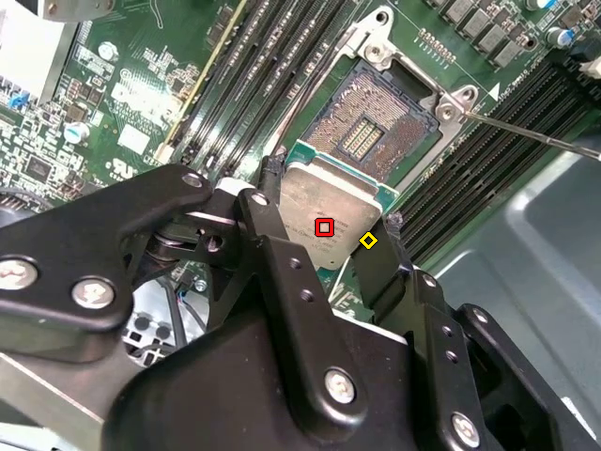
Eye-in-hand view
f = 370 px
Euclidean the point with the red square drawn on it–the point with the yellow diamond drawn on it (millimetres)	19
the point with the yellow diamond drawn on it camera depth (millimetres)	154
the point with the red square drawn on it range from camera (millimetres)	153
